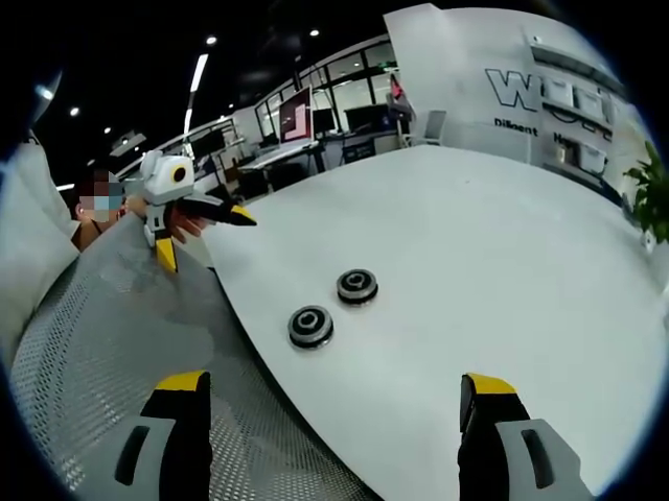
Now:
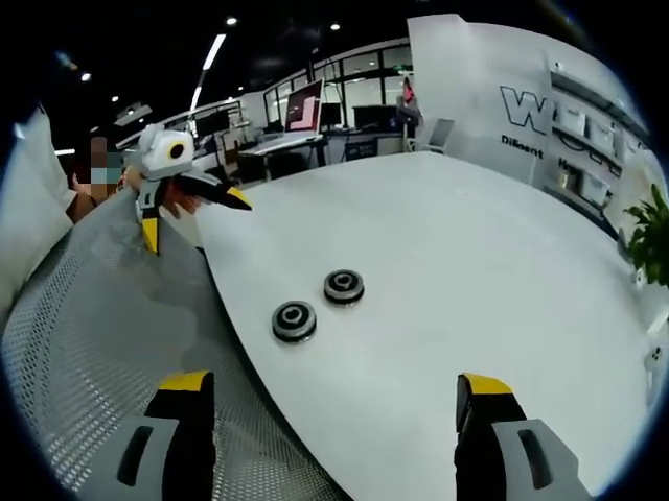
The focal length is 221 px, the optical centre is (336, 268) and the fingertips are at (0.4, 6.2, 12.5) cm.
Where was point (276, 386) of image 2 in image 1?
[298, 394]
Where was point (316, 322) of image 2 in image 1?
[332, 325]
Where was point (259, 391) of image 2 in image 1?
[282, 401]
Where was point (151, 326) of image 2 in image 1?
[167, 346]
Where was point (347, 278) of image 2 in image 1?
[359, 277]
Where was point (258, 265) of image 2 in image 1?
[269, 276]
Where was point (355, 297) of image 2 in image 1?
[370, 296]
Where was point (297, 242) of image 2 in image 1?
[305, 249]
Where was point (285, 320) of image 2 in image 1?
[301, 326]
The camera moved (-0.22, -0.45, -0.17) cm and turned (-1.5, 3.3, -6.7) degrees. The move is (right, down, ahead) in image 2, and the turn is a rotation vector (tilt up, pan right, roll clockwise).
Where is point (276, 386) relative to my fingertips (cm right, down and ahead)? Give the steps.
Match in image 1: (298, 394)
Lens distortion: too large to triangulate
Depth by eye ~ 16.4 cm
Right of the camera ~ -5.1 cm
Down from the camera ~ 10.0 cm
Offset = (right, down, depth) - fingertips = (-5.1, 10.0, 16.4) - (0.4, 6.2, 12.5) = (-5.5, 3.8, 3.9) cm
Between the fingers? no
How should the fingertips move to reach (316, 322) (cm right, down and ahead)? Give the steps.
Match in image 1: (332, 325)
Lens distortion: small
Corrected for the turn = (332, 325) rotated by (1.5, -3.3, 6.7) degrees = (313, 317)
Shift in y = 317 - 322 = -5 px, too small to triangulate
Depth by eye ~ 21.6 cm
Right of the camera = (x - centre x) * depth / focal length = (316 - 336) * 21.6 / 221 = -2.0 cm
Down from the camera = (y - centre y) * depth / focal length = (322 - 268) * 21.6 / 221 = 5.3 cm
Offset = (right, down, depth) - fingertips = (-2.0, 5.3, 21.6) - (0.4, 6.2, 12.5) = (-2.4, -0.9, 9.1) cm
Between the fingers? no
